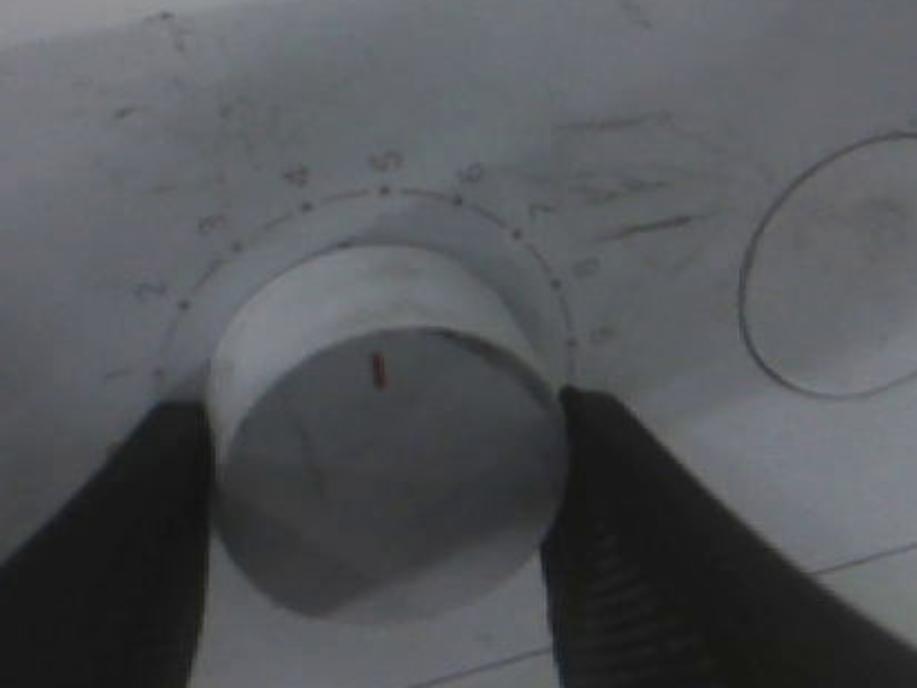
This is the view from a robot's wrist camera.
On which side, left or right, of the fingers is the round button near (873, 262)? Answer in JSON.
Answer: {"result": "right"}
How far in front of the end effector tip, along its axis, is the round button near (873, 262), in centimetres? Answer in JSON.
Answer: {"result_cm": 2.1}
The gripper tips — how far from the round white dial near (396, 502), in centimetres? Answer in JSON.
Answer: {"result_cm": 1.1}
